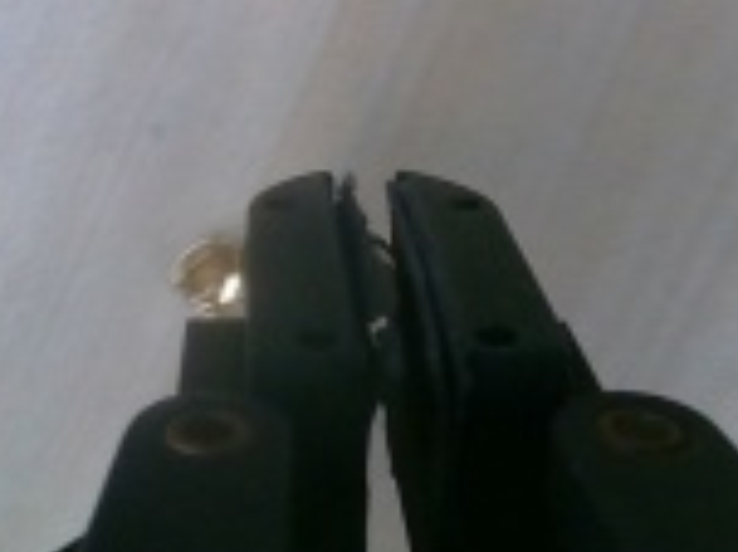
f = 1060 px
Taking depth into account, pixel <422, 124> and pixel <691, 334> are 5 cm apart.
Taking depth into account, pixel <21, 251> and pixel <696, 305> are 9 cm apart.
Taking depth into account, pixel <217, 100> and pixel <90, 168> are 2 cm apart.
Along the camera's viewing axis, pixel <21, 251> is 14 cm out.
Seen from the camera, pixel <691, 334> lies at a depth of 15 cm.
